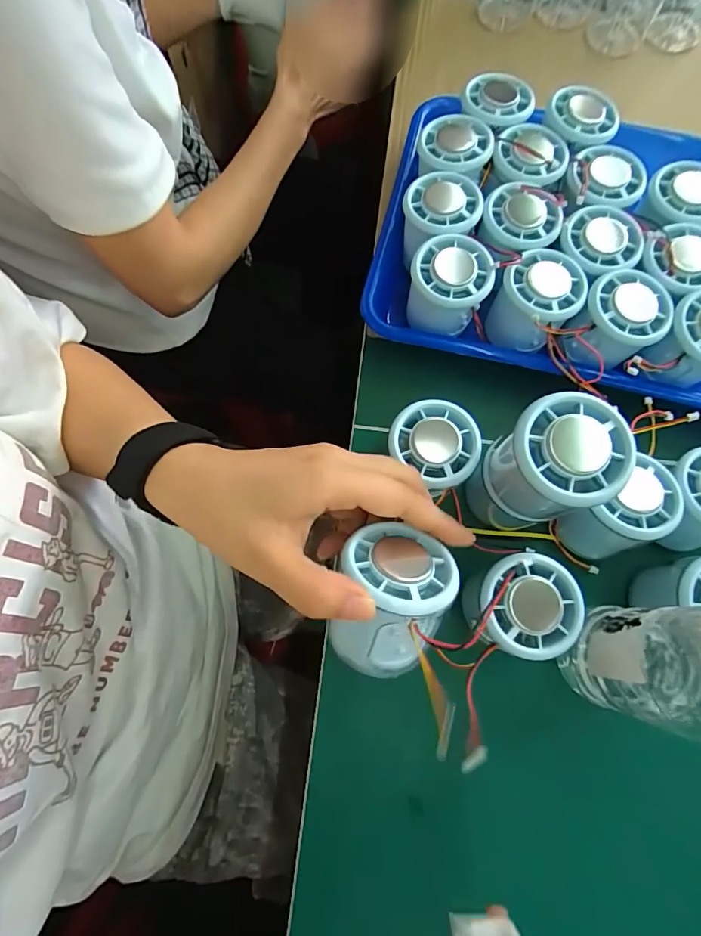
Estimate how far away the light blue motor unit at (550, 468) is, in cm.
24.4
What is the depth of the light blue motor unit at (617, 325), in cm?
32.1
